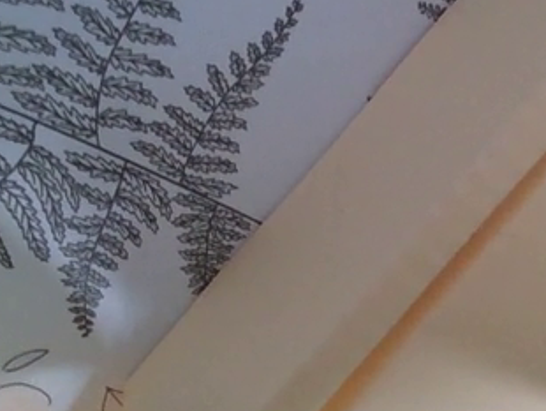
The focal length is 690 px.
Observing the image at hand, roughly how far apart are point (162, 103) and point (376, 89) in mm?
33

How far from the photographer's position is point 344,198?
0.308 ft

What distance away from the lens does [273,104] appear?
108mm

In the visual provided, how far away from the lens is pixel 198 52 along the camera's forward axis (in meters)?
0.103

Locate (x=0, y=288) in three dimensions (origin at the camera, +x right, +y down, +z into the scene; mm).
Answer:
(-40, 12, 109)

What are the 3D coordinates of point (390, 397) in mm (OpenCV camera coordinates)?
(14, 23, 81)

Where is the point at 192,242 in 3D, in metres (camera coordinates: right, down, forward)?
(-0.012, 0.006, 0.113)

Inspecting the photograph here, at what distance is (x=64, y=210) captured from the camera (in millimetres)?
107

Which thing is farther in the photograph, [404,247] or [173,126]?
[173,126]

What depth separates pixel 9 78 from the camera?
99 millimetres

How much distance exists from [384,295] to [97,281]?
0.174 ft

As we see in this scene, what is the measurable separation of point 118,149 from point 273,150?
23mm

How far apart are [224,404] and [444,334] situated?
28 millimetres

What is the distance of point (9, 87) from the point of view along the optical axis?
9.9 cm

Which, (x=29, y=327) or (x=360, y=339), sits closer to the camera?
(x=360, y=339)

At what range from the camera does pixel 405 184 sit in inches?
3.26

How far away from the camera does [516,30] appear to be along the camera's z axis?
8.3cm

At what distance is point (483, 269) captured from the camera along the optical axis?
0.078m

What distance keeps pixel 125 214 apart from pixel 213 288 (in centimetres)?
1.8

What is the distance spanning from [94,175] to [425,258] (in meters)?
0.053

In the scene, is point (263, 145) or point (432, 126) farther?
point (263, 145)
